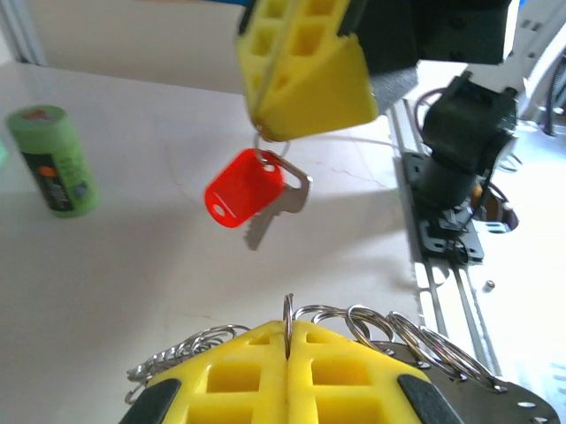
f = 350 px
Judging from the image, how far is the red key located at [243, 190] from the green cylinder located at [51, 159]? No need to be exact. 285 mm
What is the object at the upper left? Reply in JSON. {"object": "green cylinder with a dark label"}
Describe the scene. A yellow and black robot gripper at the top appears to hold a key with a red tag by its ring, above a white surface. Another yellow gripper with several metal rings reaches in from the bottom. A green cylinder stands at the left, and black robot hardware and metal rails are on the right.
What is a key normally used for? Opening and closing locks
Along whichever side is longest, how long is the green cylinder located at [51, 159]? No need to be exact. 116 mm
